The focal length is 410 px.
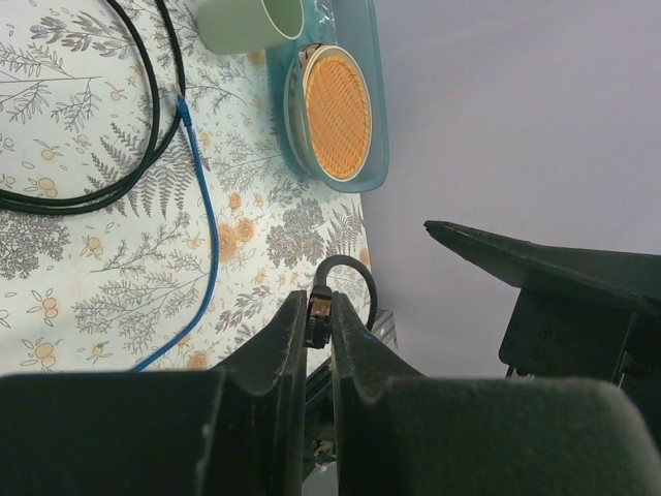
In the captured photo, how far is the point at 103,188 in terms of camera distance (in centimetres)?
36.2

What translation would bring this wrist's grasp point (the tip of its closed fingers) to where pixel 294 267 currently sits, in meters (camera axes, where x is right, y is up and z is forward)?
(-0.040, -0.005, 0.452)

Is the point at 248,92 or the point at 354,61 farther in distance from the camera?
the point at 354,61

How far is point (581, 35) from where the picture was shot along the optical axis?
59.2 cm

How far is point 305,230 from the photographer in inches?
24.63

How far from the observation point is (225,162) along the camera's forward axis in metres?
0.490

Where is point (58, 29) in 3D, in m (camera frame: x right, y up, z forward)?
(-0.221, 0.186, 0.335)

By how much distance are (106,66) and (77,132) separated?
0.239 feet

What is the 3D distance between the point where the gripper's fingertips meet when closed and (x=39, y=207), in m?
0.277

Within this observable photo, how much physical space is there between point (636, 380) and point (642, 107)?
0.593 metres

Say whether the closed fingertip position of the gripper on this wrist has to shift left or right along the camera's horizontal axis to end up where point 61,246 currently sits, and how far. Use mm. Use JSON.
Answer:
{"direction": "left", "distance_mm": 214}

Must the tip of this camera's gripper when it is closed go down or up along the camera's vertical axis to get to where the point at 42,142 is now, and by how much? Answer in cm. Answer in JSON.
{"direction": "up", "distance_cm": 10.6}

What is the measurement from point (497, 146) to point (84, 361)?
2.186ft

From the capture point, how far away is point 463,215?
744 mm

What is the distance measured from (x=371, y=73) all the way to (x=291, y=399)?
69.6 cm

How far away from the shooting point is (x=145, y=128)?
40.0 cm

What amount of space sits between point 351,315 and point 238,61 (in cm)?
49.0

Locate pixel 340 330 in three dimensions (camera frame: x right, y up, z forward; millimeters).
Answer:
(5, -20, 104)

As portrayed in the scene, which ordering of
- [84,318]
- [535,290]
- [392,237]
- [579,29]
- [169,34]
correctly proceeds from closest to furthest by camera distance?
[535,290] < [84,318] < [169,34] < [579,29] < [392,237]

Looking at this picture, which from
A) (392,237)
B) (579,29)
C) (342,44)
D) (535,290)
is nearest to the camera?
(535,290)

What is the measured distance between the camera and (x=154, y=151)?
0.404m

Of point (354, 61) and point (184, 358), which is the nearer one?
point (184, 358)

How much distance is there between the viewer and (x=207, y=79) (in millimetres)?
470

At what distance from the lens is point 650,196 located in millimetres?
593

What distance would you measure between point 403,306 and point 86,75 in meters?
0.689

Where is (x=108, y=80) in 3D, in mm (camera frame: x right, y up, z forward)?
(-197, 158, 370)
